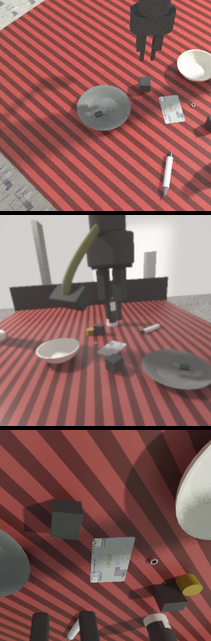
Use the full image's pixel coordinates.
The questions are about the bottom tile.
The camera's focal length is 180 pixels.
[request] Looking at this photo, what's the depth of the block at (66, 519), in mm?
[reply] That's 170 millimeters.
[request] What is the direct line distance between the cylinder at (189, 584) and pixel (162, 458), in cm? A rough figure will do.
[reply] Around 19 centimeters.
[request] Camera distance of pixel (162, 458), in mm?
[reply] Somewhere near 191 millimeters.
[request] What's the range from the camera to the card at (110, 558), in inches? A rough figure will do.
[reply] It's about 10 inches away.
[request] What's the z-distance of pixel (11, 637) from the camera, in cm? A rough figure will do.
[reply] I'd say 34 centimeters.
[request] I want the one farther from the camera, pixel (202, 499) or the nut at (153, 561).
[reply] I think the nut at (153, 561).
